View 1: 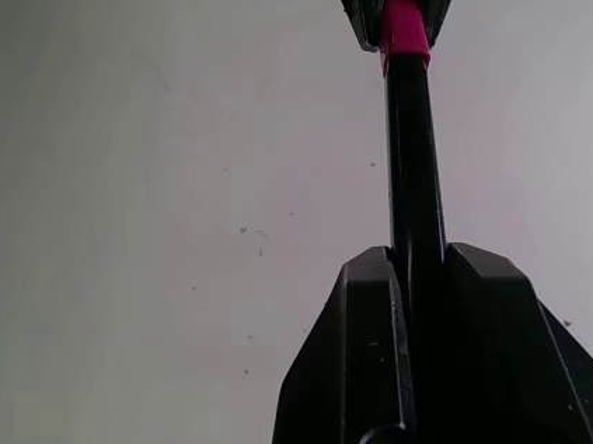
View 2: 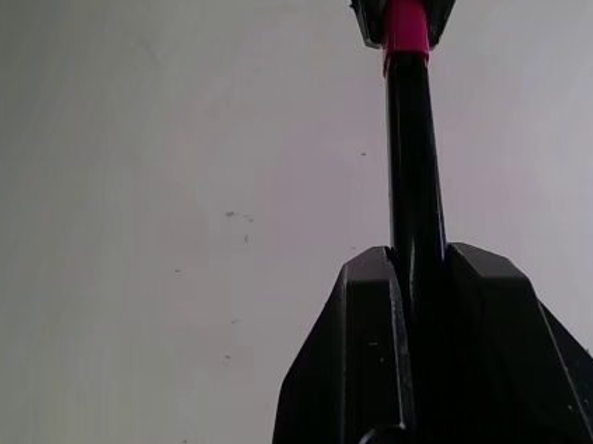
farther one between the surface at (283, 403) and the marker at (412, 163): The marker at (412, 163).
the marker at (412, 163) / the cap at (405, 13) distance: 1.4 inches.
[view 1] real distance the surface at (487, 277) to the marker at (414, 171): 1.1 inches.
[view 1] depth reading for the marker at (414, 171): 3.7 inches.
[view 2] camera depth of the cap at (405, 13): 4.4 inches.
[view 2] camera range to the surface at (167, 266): 7.3 inches.
